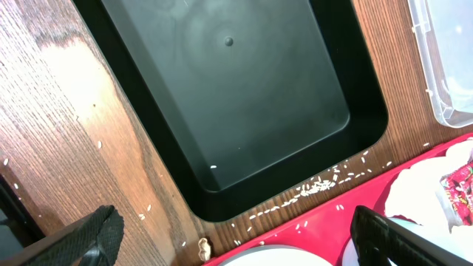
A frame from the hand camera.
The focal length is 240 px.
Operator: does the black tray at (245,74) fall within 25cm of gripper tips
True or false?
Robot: true
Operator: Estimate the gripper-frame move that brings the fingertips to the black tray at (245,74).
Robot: right 0.9cm, up 2.4cm and forward 15.2cm
